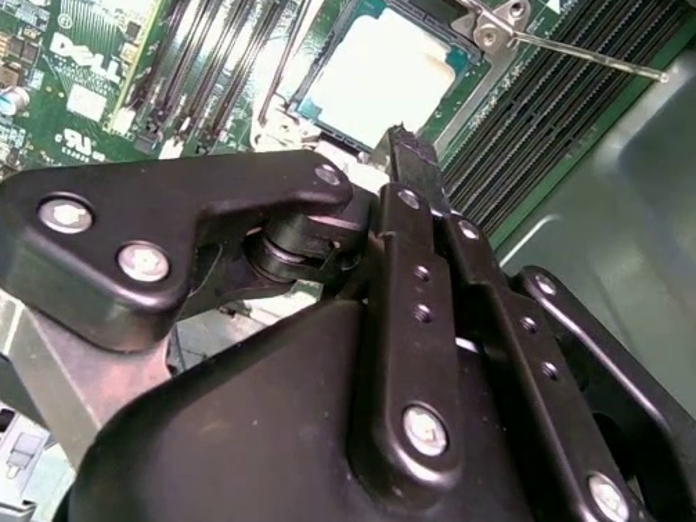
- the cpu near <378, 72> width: 1.7 inches
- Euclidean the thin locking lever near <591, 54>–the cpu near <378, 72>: 3.1 inches
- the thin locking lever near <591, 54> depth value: 7.8 inches
